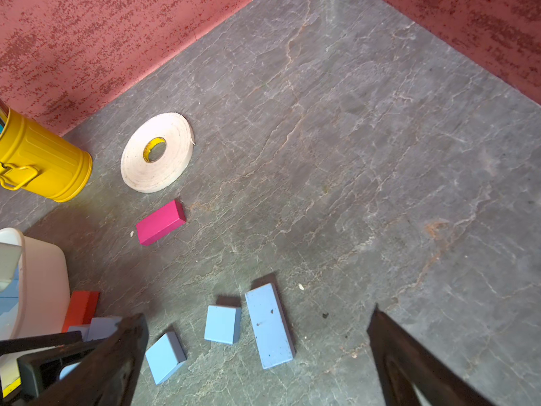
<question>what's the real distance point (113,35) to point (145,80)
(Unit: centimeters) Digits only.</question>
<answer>7.4</answer>
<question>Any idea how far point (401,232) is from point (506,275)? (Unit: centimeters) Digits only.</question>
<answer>7.4</answer>
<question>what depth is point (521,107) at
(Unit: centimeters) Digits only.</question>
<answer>23.0</answer>
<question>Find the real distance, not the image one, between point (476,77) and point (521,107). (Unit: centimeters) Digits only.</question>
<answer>4.8</answer>
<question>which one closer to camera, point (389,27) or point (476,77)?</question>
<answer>point (476,77)</answer>
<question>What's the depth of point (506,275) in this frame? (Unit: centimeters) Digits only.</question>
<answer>19.2</answer>
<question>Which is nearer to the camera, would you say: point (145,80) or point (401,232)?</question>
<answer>point (401,232)</answer>
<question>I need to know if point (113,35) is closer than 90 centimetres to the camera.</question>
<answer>Yes.</answer>
